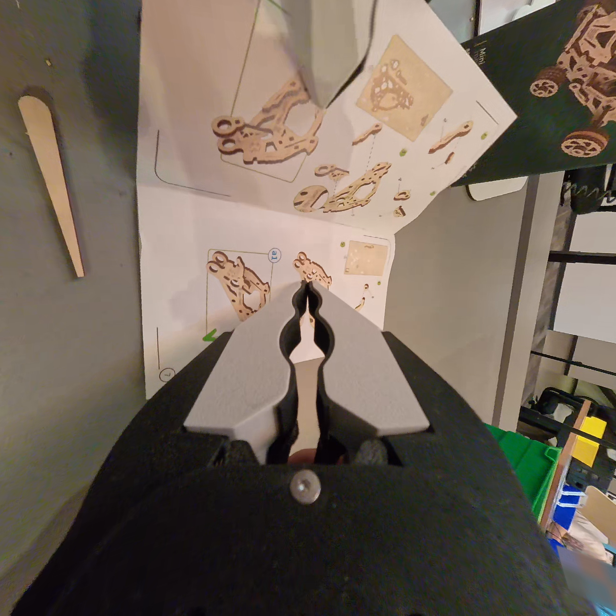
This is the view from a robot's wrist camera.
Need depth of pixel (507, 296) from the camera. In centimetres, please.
39.3 cm
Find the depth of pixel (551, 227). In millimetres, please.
460 mm
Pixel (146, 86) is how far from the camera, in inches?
3.3 in
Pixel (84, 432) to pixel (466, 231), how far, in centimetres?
32.7 cm
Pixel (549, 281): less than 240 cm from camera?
No
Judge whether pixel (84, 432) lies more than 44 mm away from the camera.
Yes
